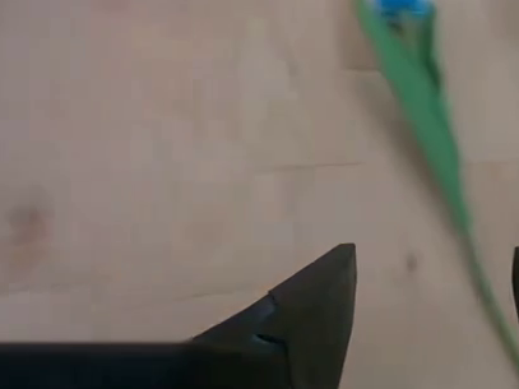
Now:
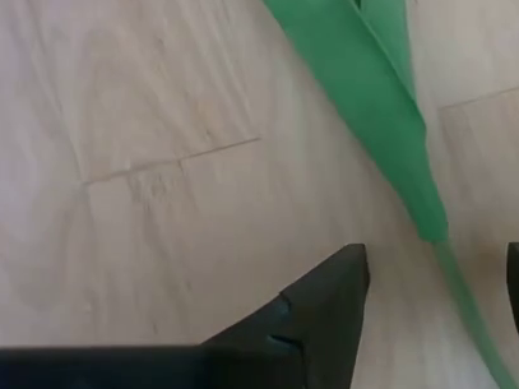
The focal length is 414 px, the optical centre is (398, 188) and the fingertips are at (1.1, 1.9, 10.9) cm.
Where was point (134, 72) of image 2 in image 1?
[294, 114]
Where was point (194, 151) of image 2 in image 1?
[322, 163]
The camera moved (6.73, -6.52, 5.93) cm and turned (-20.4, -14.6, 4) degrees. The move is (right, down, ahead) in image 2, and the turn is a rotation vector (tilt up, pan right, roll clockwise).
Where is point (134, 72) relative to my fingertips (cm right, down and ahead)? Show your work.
Match in image 1: (294, 114)
Lens distortion: small
Without the rotation = (294, 114) rotated by (20.4, 14.6, -4) degrees = (385, -46)
Disparity in x = 385 − 134 = 251 px
Pixels from centre = 385 − 398 = -13 px
Depth = (focal length × move right − pixels from centre × move ahead) / disparity = (414 × 6.73 − (-13) × 5.93) / 251 = (2786.22 − (-77.09)) / 251 = 2863.31 / 251 = 11.4 cm
Right of the camera = (x − centre x) × depth / focal length = (134 − 398) × 11.4 / 414 = -7.3 cm
Down from the camera = (y − centre y) × depth / focal length = (72 − 188) × 11.4 / 414 = -3.2 cm
From the fingertips = (right, down, depth) − fingertips = (-7.3, -3.2, 11.4) − (1.1, 1.9, 10.9) = (-8.4, -5.1, 0.5) cm
Between the fingers? no
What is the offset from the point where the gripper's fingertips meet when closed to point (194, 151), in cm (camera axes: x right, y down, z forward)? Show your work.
Match in image 1: (322, 163)
Lens distortion: small
Without the rotation = (322, 163) rotated by (20.4, 14.6, -4) degrees = (420, 8)
Disparity in x = 420 − 194 = 226 px
Pixels from centre = 420 − 398 = 22 px
Depth = (focal length × move right − pixels from centre × move ahead) / disparity = (414 × 6.73 − 22 × 5.93) / 226 = (2786.22 − 130.46) / 226 = 2655.76 / 226 = 11.8 cm
Right of the camera = (x − centre x) × depth / focal length = (194 − 398) × 11.8 / 414 = -5.8 cm
Down from the camera = (y − centre y) × depth / focal length = (151 − 188) × 11.8 / 414 = -1.1 cm
From the fingertips = (right, down, depth) − fingertips = (-5.8, -1.1, 11.8) − (1.1, 1.9, 10.9) = (-6.9, -3.0, 0.9) cm
Between the fingers? no
